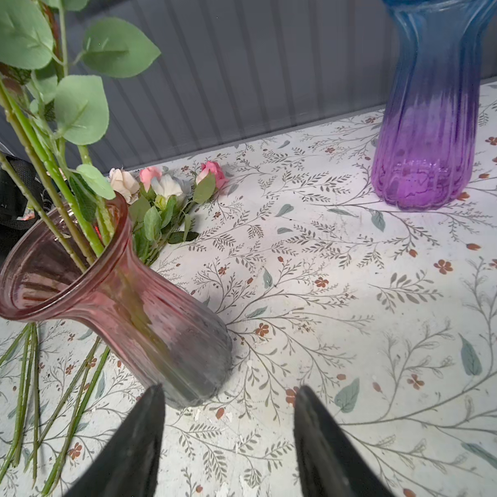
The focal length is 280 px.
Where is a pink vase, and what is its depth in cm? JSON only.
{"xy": [162, 332], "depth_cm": 22.4}
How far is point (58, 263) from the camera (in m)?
0.215
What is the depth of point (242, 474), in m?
0.255
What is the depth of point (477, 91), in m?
0.263
